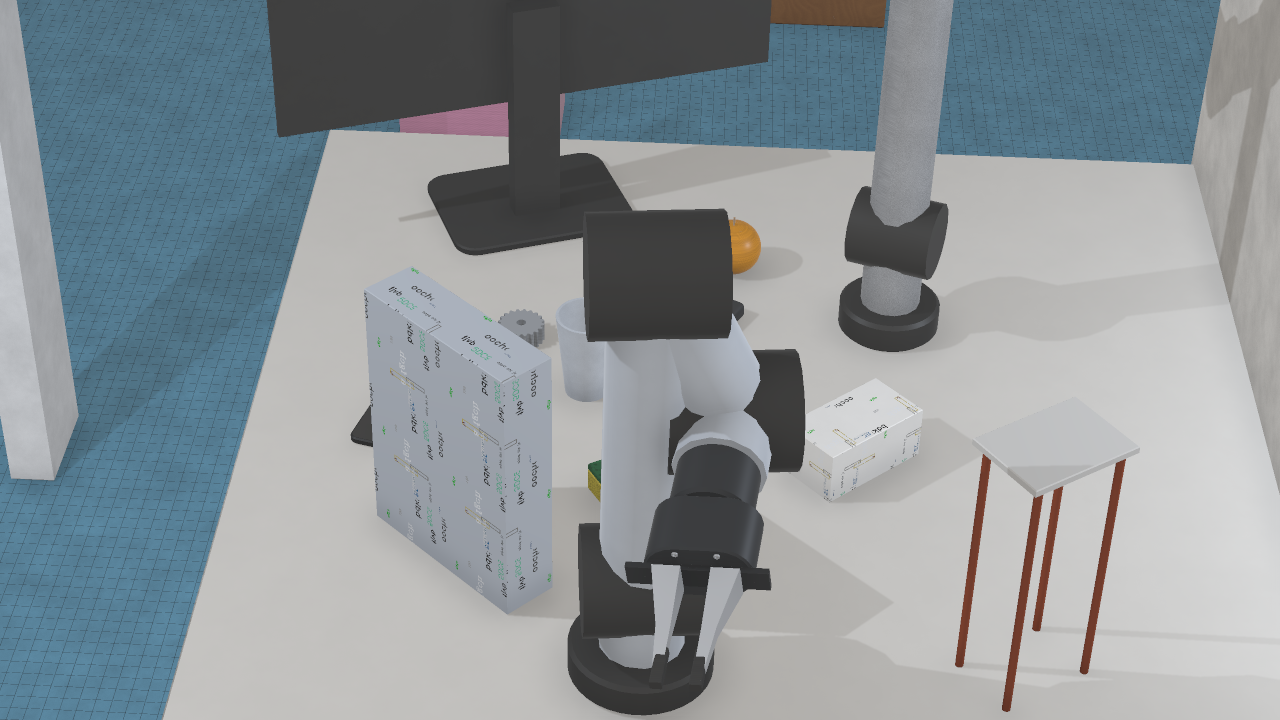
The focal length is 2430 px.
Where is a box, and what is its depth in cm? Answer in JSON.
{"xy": [858, 439], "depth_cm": 245.7}
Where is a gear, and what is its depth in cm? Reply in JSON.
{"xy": [525, 325], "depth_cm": 267.0}
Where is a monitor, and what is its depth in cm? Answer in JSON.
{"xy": [497, 64], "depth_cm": 276.9}
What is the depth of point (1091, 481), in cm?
250.4
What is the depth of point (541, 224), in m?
2.85
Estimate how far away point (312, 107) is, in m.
2.72
